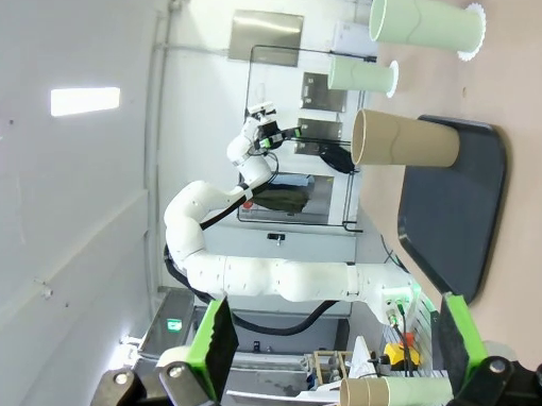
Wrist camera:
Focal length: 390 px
If the robot kept only the right half of the image, would the mint cup at pixel 403,18 still be visible?
=> yes
Which of the brown-tan cup at pixel 386,139 or the mint cup at pixel 403,18 has the larger y coordinate if y increases upward in the image?
=> the mint cup
If the picture were mirrored top-to-bottom, would the mint cup at pixel 403,18 then sit nearer the top edge than the brown-tan cup at pixel 386,139?
=> no
